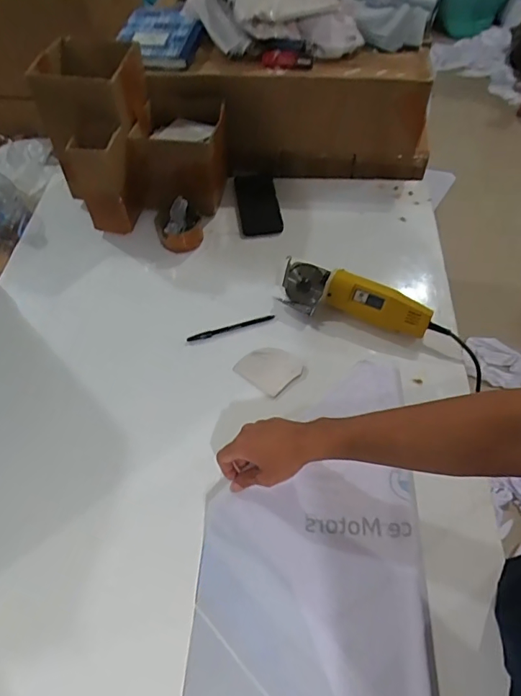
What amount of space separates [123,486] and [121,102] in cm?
61.0

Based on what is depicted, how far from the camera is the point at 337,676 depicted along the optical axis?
0.505 metres

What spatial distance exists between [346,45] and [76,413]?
2.851ft

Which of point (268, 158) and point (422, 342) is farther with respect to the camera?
point (268, 158)

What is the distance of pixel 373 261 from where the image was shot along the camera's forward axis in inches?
36.79

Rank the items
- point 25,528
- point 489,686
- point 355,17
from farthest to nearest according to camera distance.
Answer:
point 355,17 → point 25,528 → point 489,686

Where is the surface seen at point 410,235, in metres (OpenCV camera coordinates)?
(0.289, -0.217, 0.918)

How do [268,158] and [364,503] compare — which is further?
[268,158]

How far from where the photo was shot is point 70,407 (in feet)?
2.301

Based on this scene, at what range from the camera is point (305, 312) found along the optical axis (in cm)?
77.3

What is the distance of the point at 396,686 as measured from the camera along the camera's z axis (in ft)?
1.632

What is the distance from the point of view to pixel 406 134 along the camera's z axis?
942 mm

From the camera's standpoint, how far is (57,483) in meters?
0.660

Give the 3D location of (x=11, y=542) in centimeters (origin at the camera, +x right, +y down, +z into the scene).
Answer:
(-32.1, 25.0, 61.6)

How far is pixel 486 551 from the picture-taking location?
1.886 ft

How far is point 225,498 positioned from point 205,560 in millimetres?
78

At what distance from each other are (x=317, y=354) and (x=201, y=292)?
24.1 centimetres

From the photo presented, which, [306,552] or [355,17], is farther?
[355,17]

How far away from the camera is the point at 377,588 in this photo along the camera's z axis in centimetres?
55.2

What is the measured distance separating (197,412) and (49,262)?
16.43 inches

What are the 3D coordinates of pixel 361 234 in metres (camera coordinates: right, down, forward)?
(0.195, -0.219, 0.922)

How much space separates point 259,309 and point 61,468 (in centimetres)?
38.5

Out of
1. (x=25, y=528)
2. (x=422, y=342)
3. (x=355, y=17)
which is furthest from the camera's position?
(x=355, y=17)
